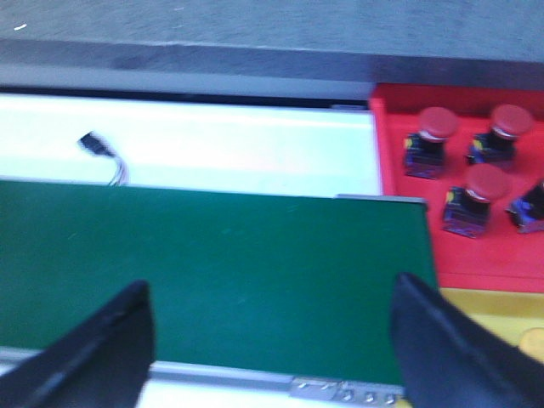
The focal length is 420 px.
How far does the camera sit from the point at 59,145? Looks like 488 millimetres.
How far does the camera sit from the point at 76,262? Looks like 333 millimetres.
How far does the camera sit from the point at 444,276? Looks like 364 millimetres.
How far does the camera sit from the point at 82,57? Looks like 460 millimetres.
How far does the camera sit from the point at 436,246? Looks like 411 millimetres.
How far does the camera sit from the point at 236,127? Looks like 502 millimetres.
